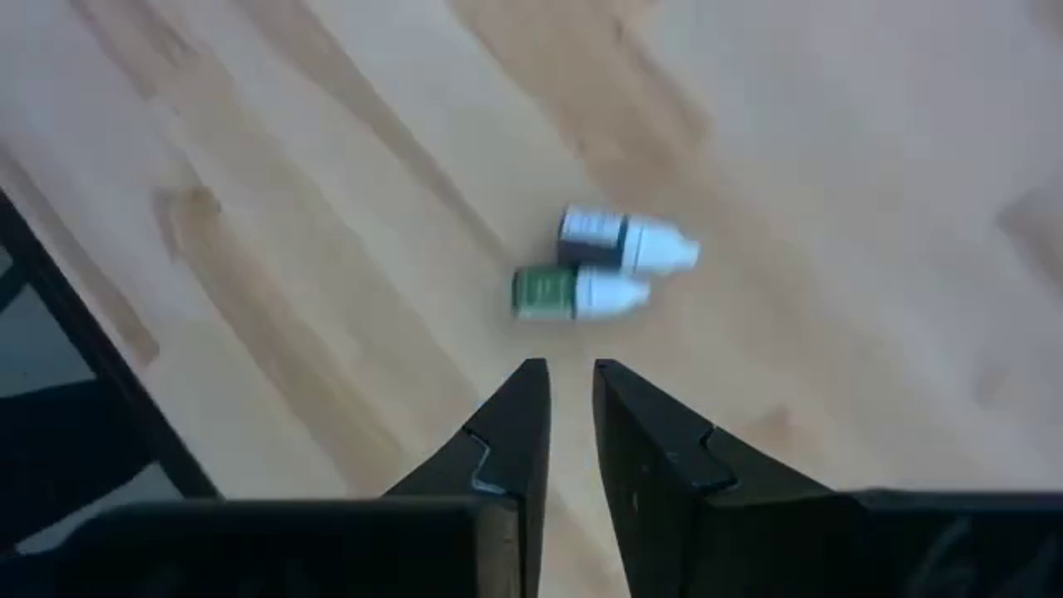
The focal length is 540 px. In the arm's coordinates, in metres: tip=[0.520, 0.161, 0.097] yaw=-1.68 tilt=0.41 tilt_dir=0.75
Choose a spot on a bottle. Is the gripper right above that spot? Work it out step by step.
Bottle: pixel (628, 243)
Where the gripper would land: (640, 323)
Offset right in the picture ≈ -0.003 m
Offset up in the picture ≈ 0.030 m
Picture right, in the arm's axes = (cos(yaw), sin(yaw)) = (cos(-1.68), sin(-1.68)) = (-0.109, -0.994)
Picture up, in the arm's axes = (-sin(yaw), cos(yaw)) = (0.994, -0.109)
Move = offset right × picture right + offset up × picture up = -0.003 × (-0.109, -0.994) + 0.030 × (0.994, -0.109) = (0.030, 0.000) m
Target = tip + move = (0.520, 0.161) + (0.030, 0.000) = (0.550, 0.161) m
Length of the move = √(0.030² + 0.000²) = 0.030 m
Lined up (within 0.02 m)? 0.030 ≥ 0.02, so no
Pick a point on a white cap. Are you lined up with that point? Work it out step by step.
White cap: pixel (610, 293)
Where the gripper would land: (640, 323)
Offset right in the picture ≈ -0.009 m
Offset up in the picture ≈ 0.012 m
Picture right, in the arm's axes = (cos(yaw), sin(yaw)) = (cos(-1.68), sin(-1.68)) = (-0.109, -0.994)
Picture up, in the arm's axes = (-sin(yaw), cos(yaw)) = (0.994, -0.109)
Move = offset right × picture right + offset up × picture up = -0.009 × (-0.109, -0.994) + 0.012 × (0.994, -0.109) = (0.013, 0.008) m
Target = tip + move = (0.520, 0.161) + (0.013, 0.008) = (0.533, 0.169) m
Length of the move = √(0.013² + 0.008²) = 0.015 m
Lined up (within 0.02 m)? 0.015 < 0.02, so yes
